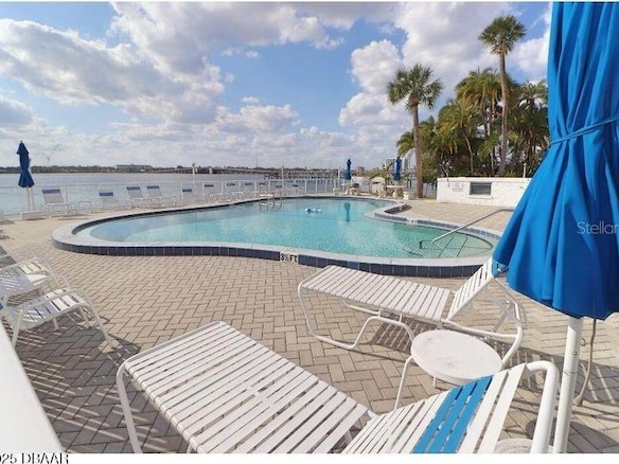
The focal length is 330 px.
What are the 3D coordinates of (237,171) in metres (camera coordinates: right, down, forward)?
(-11.56, -9.87, 53.03)

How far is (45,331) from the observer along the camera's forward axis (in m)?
3.27

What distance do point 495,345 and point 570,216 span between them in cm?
227

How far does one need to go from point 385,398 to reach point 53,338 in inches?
122

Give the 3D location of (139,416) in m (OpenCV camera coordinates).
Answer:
(-1.12, 1.22, 2.16)

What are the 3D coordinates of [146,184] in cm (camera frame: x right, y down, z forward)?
(-713, -207, 1439)

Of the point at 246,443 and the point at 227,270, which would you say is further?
the point at 227,270

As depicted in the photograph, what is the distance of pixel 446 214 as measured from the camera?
12034 millimetres

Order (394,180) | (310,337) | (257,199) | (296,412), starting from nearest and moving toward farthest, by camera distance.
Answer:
(296,412) < (310,337) < (257,199) < (394,180)

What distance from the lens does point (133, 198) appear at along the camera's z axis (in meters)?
14.2

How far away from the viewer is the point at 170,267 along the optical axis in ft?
17.9

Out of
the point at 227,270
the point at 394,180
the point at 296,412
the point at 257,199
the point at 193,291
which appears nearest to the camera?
the point at 296,412

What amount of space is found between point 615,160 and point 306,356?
2420 mm

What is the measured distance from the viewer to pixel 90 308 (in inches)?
114

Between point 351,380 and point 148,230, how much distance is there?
30.6 ft

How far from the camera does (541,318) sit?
3494 mm

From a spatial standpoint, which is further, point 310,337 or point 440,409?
point 310,337

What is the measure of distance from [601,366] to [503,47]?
1898 centimetres

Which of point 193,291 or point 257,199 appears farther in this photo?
point 257,199

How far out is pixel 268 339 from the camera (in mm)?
3135

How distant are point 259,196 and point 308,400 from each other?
1648 centimetres

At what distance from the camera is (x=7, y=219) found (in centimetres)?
1097

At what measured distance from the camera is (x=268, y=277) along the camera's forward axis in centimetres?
496
